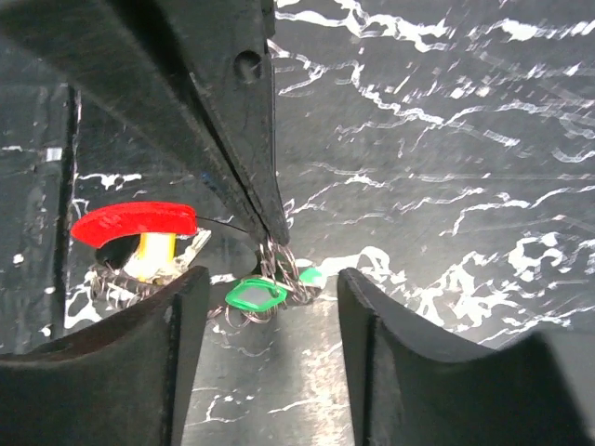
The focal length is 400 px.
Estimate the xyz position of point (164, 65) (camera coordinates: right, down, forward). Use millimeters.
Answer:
(-34, -40, 101)

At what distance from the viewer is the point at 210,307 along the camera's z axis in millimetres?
265

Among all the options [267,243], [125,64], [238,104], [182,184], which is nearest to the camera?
[125,64]

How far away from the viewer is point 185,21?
3.53 inches

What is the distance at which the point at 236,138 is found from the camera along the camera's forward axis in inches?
4.78

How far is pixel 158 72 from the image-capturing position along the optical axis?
99 mm

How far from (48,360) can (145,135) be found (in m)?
0.07

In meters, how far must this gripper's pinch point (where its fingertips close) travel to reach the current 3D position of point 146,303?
0.05

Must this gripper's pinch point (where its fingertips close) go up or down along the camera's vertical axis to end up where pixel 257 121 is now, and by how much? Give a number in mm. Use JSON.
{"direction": "up", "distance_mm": 49}

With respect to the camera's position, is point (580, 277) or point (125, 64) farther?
point (580, 277)

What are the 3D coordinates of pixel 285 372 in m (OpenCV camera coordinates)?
(-0.008, 0.097, 0.262)

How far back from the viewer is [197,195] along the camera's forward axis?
279 millimetres

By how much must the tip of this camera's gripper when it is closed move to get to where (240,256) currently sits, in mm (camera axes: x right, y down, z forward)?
(-29, 4, 124)

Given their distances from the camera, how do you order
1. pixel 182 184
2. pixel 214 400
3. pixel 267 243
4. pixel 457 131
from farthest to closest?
pixel 457 131, pixel 182 184, pixel 214 400, pixel 267 243

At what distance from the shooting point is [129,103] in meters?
0.10

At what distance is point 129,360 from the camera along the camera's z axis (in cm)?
7.4

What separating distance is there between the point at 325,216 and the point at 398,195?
0.06 m

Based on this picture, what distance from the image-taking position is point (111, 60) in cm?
9.0

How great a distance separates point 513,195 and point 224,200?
0.823 ft

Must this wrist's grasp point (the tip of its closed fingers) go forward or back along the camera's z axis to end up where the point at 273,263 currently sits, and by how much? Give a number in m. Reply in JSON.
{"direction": "forward", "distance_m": 0.024}

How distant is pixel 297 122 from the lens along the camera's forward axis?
29.8 centimetres

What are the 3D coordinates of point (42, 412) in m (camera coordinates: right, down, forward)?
(-0.034, 0.025, 0.052)

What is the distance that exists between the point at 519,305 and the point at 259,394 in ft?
0.63

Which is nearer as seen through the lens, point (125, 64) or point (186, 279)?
point (125, 64)

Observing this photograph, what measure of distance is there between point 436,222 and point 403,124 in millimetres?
78

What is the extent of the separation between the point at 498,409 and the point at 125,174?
0.909 feet
